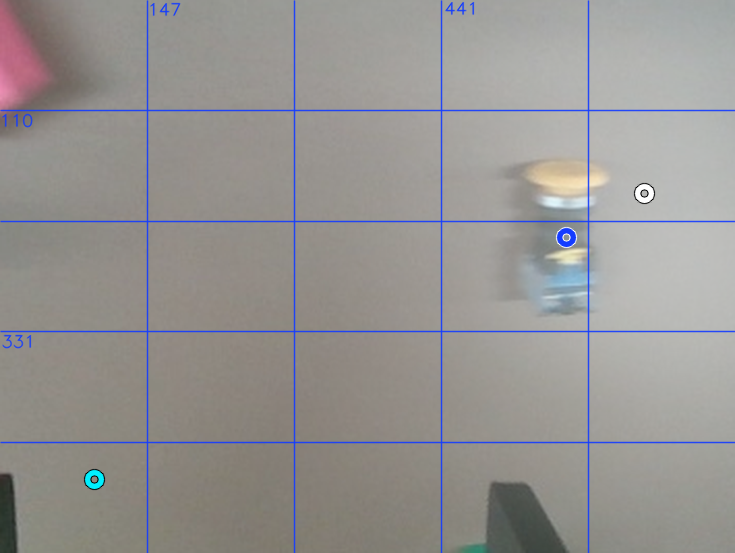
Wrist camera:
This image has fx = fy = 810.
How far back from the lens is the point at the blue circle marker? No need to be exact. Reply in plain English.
I'd say 43 cm.
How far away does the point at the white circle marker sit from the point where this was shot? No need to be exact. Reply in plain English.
The depth is 46 cm.
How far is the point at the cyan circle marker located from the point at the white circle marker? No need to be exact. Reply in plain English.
Around 37 cm, point to point.
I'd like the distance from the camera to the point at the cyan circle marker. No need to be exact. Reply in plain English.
Roughly 49 cm from the viewpoint.
